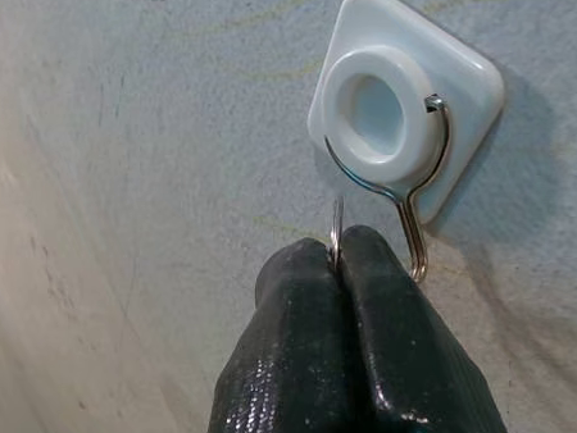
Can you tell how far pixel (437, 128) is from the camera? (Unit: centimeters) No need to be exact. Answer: 10 cm
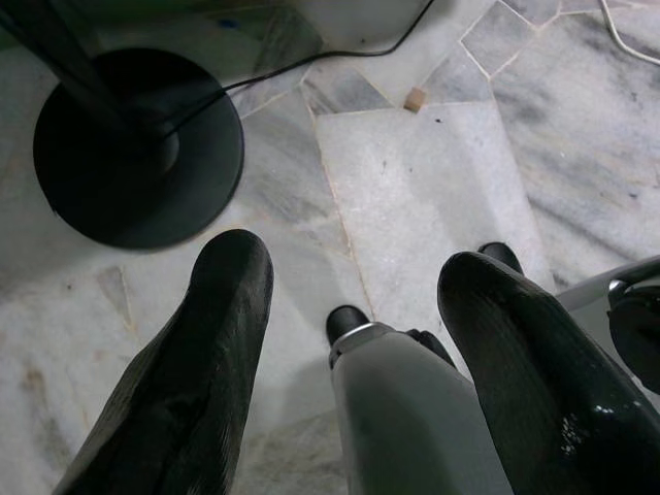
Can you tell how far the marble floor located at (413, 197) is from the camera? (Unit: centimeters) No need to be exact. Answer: 65 cm
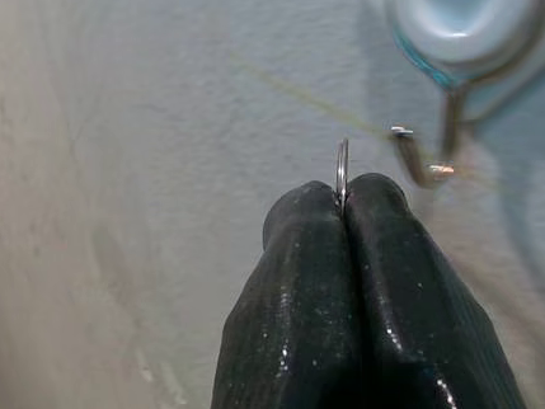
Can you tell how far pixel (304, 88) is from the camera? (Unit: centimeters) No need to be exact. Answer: 14 cm
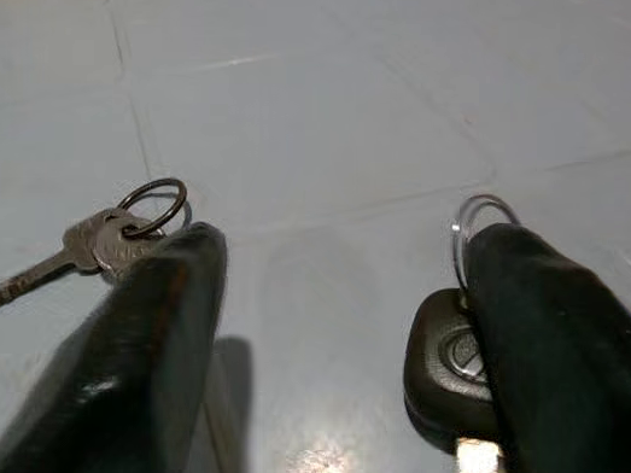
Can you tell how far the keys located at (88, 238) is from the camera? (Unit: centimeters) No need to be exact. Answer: 15 cm
